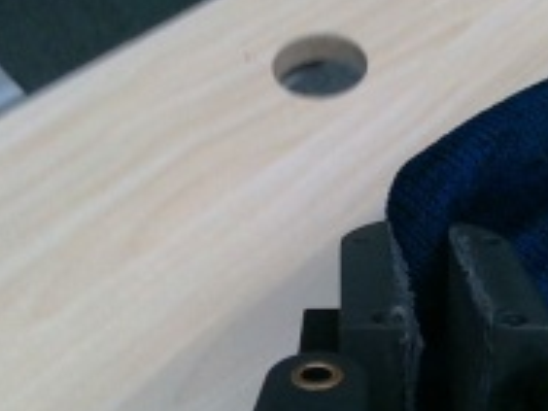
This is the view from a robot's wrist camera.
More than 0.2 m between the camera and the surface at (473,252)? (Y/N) N.
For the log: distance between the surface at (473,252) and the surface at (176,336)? About 0.184 m.
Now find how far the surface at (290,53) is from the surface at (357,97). About 0.054 m.
